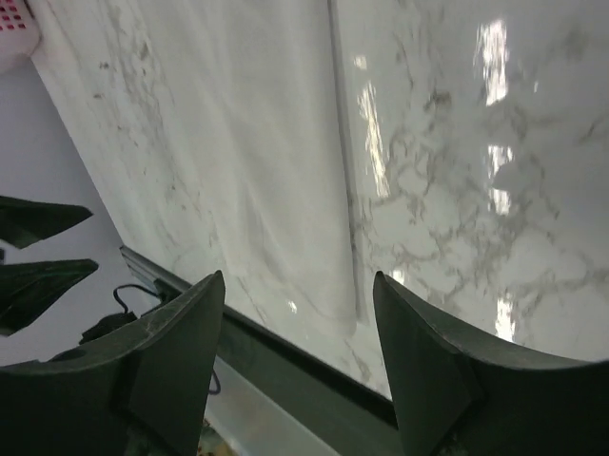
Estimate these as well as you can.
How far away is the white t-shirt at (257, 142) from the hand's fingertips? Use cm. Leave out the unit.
14.7
